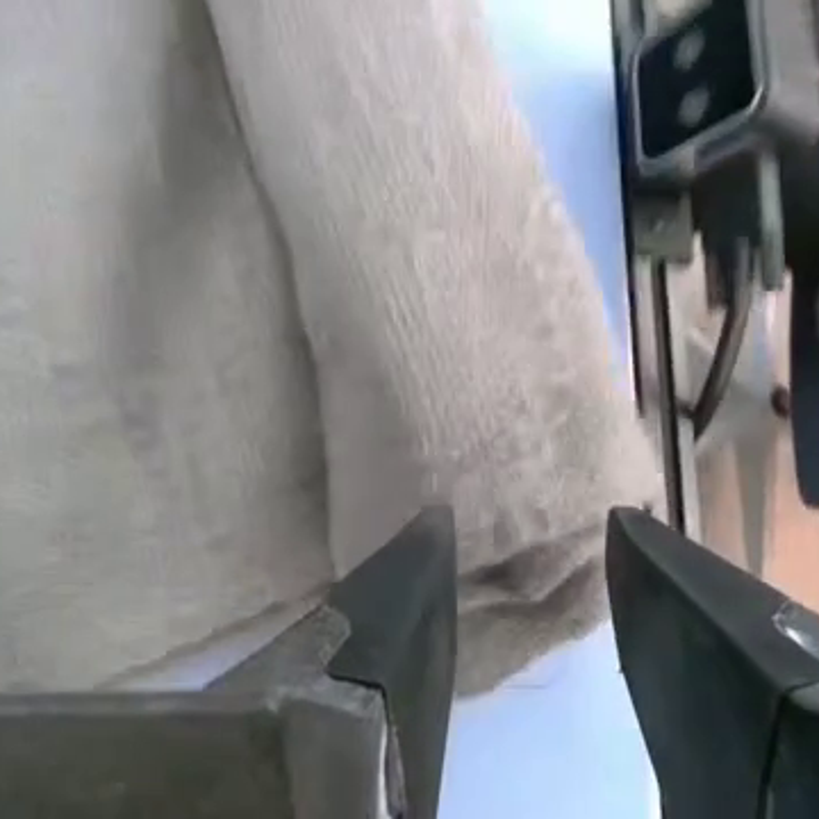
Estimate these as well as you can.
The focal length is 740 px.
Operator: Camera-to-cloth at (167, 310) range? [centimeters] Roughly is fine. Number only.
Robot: 15
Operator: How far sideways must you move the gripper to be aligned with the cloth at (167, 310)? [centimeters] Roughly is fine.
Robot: 7 to the left
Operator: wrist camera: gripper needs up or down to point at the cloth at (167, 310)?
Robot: up
